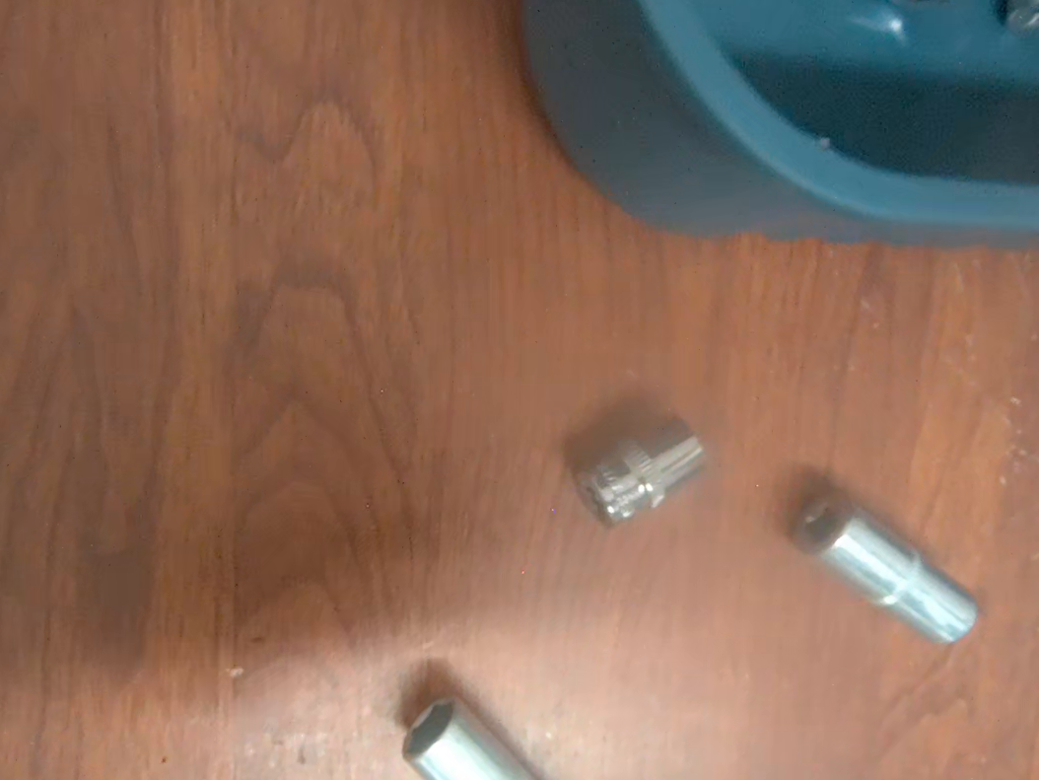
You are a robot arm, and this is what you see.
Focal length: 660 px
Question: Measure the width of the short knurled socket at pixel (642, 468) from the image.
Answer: Roughly 1.6 cm

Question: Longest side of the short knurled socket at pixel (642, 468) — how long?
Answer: Roughly 2.7 cm

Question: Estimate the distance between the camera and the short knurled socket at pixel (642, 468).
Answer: Roughly 14.5 cm

